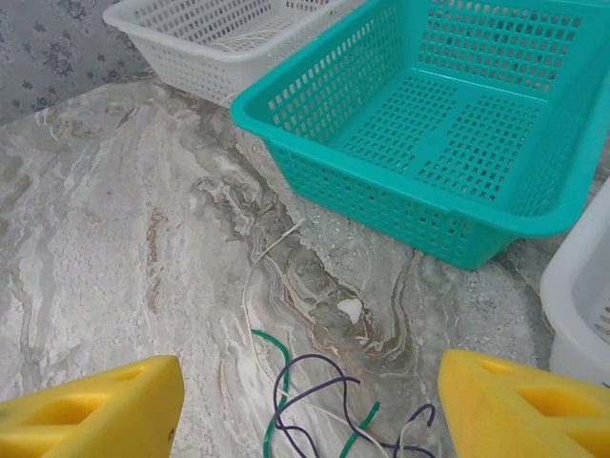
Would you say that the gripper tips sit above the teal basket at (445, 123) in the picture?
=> no
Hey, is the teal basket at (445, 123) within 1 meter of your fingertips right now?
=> yes
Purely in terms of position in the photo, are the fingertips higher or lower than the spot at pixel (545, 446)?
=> higher
